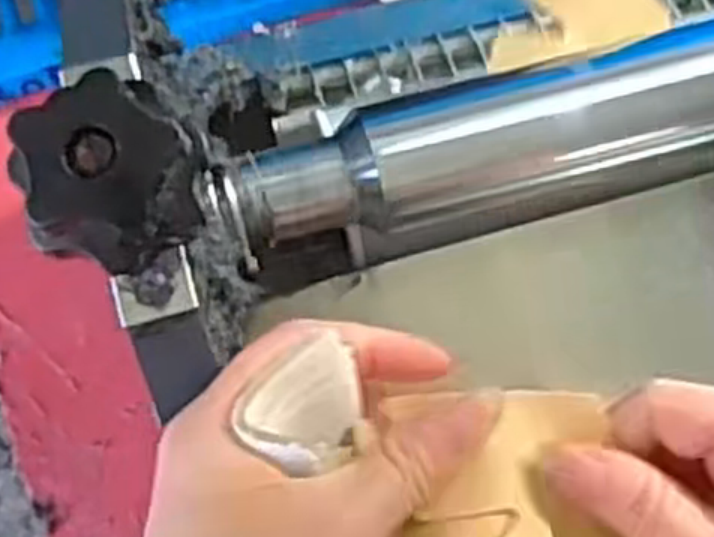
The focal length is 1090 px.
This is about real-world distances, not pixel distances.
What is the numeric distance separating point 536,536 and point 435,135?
126 millimetres

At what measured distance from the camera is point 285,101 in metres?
0.418

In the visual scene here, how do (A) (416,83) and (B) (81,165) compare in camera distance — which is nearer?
(B) (81,165)

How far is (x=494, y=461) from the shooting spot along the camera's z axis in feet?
0.973

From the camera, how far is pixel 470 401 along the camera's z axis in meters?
0.287

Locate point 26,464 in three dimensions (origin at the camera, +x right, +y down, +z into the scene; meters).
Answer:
(-0.162, 0.096, 0.546)

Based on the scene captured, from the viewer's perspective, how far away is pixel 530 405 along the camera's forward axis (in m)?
0.300

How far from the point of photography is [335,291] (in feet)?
1.231

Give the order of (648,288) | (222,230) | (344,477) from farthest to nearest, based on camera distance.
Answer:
(648,288) → (222,230) → (344,477)

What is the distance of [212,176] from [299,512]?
111 mm

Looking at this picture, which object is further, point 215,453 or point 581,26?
point 581,26

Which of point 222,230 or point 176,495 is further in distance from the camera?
point 222,230

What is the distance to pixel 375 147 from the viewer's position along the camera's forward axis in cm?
33.9

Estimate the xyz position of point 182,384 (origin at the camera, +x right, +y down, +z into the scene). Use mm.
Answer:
(-47, 31, 296)

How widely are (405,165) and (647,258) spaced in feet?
0.524

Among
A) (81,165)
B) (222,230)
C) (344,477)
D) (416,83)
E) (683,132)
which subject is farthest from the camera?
(416,83)

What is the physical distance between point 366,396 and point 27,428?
0.300m

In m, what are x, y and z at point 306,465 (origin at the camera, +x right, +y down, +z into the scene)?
(-0.012, 0.049, 0.275)

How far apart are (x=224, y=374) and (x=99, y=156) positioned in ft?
0.257

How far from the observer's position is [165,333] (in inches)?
11.47

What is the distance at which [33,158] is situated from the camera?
0.779 feet

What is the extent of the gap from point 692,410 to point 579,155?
0.107 m

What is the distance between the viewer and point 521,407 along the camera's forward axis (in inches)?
11.82
